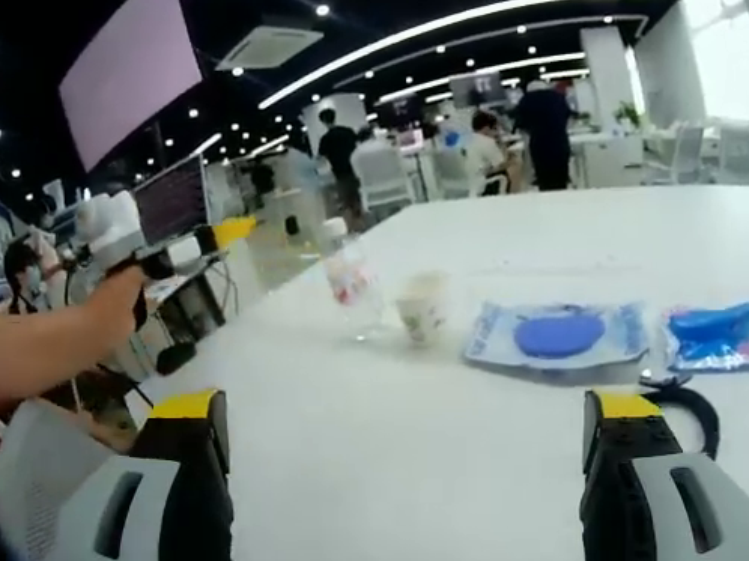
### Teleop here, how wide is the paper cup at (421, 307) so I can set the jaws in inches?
2.4 inches

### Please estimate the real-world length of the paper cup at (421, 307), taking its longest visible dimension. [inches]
3.6 inches

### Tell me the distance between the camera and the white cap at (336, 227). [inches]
16.4 inches

